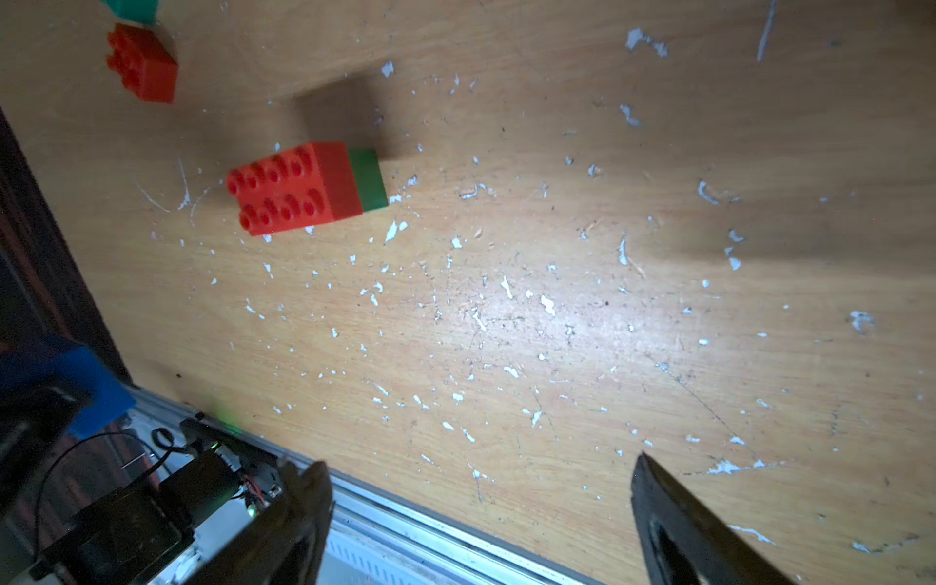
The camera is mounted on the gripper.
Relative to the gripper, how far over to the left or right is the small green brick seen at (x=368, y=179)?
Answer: Roughly 6 centimetres to the left for the small green brick seen at (x=368, y=179).
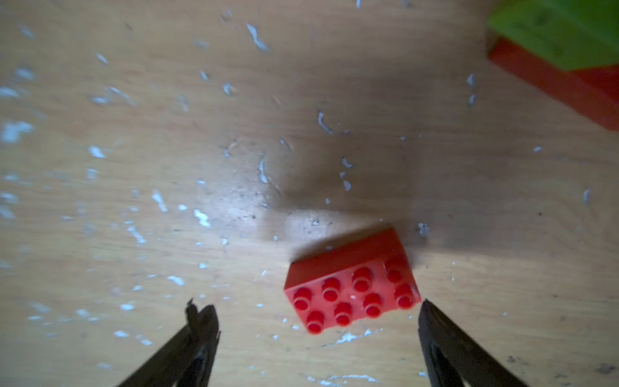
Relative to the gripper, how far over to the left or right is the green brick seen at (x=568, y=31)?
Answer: Roughly 6 centimetres to the right for the green brick seen at (x=568, y=31).
